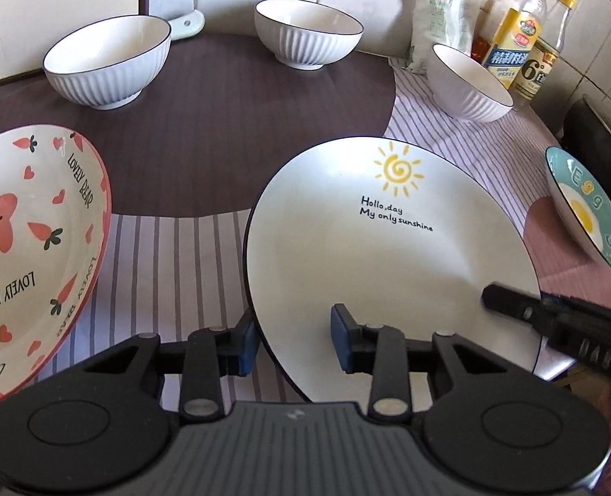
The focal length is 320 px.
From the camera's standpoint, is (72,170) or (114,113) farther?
(114,113)

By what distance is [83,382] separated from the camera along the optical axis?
0.194 feet

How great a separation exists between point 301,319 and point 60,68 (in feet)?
0.92

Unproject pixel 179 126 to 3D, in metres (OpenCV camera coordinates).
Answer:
(-0.100, -0.096, 0.231)

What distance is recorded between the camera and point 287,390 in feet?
0.50

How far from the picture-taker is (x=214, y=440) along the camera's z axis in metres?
0.05

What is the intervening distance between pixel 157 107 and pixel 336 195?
174 mm

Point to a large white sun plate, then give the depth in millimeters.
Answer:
(398,248), 203 millimeters

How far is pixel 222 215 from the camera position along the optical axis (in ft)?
0.65

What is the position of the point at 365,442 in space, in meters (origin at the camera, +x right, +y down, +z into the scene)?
(0.011, 0.036, 0.052)

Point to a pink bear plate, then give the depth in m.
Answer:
[17, 257], 0.143 m

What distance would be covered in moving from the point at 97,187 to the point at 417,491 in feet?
0.64

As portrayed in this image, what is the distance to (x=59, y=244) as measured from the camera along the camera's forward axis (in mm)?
155

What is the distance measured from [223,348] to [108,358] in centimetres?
3.7

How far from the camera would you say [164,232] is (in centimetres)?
18.3

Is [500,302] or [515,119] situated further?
[515,119]

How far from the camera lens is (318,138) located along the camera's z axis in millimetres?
257

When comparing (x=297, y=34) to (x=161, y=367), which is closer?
(x=161, y=367)

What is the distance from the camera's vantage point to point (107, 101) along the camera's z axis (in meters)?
0.20
